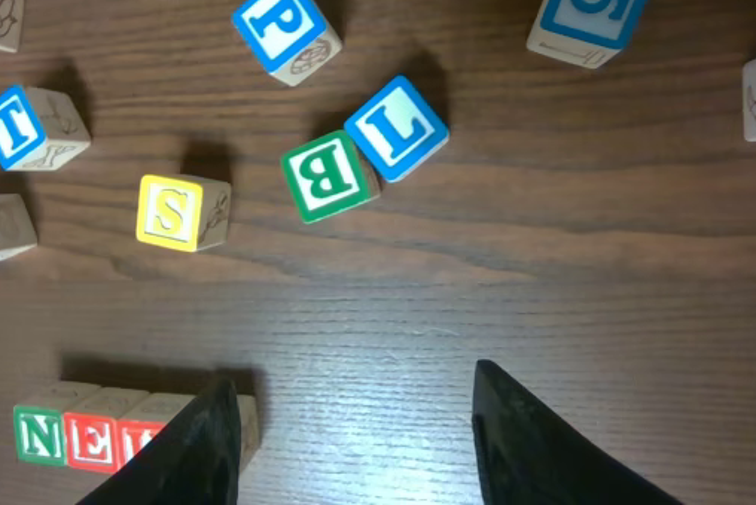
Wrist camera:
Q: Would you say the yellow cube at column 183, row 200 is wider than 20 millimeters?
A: yes
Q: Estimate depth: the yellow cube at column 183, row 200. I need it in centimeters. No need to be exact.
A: 21
